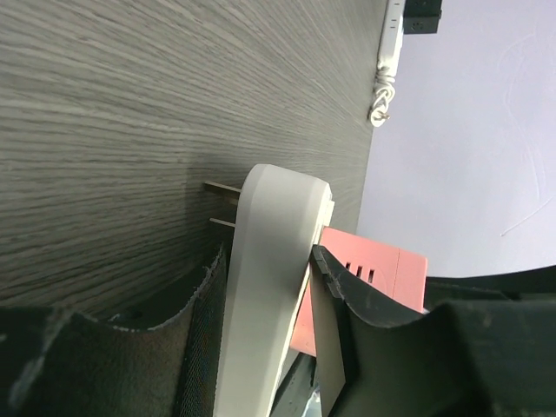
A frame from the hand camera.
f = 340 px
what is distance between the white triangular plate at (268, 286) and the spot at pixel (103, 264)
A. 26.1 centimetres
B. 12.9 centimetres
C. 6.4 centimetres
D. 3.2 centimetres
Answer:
C
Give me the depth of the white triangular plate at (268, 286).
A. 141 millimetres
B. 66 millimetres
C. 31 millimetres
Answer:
A
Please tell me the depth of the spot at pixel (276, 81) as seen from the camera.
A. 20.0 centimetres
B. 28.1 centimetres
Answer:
A
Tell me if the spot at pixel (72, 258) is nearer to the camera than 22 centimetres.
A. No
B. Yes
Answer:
B
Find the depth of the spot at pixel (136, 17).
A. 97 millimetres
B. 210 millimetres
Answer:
A
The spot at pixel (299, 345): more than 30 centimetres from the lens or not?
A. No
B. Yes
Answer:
A
